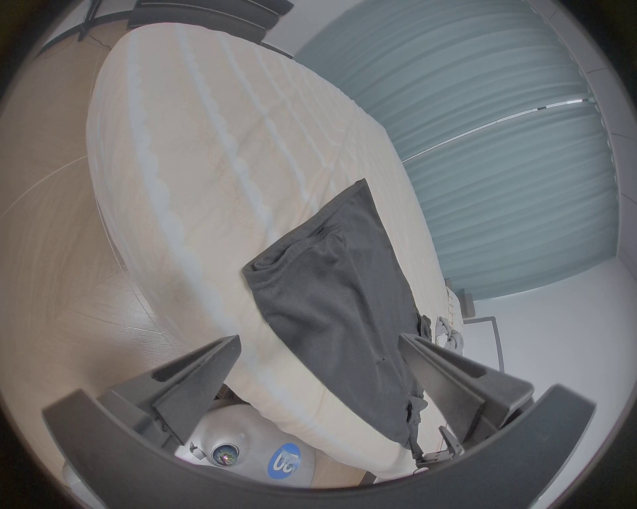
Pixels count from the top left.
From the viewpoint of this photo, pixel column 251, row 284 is 12.6 cm away.
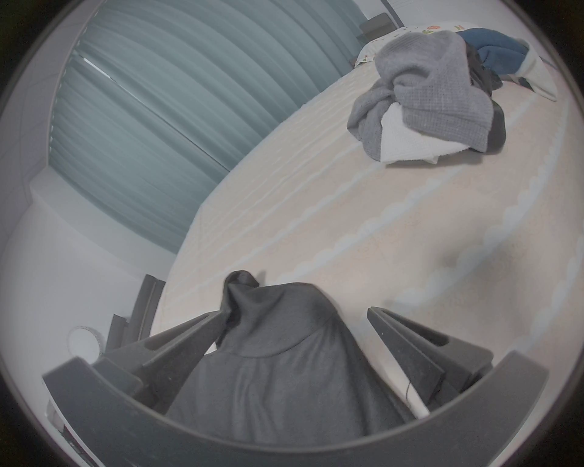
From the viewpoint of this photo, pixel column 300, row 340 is 13.0 cm away.
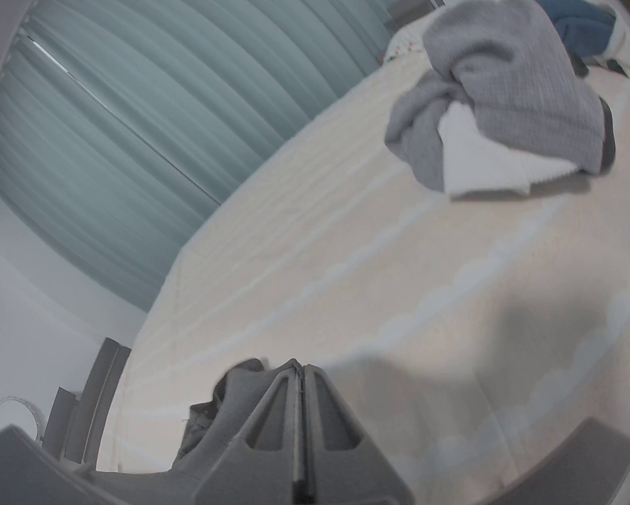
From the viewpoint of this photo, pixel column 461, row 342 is 9.5 cm away.
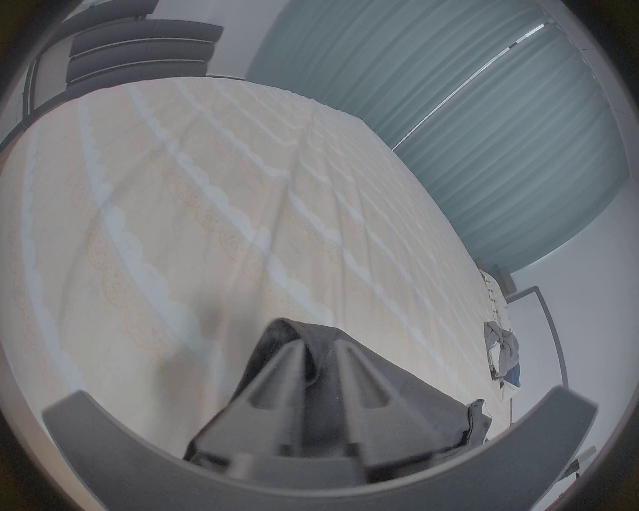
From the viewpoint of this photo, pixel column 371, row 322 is 15.9 cm away.
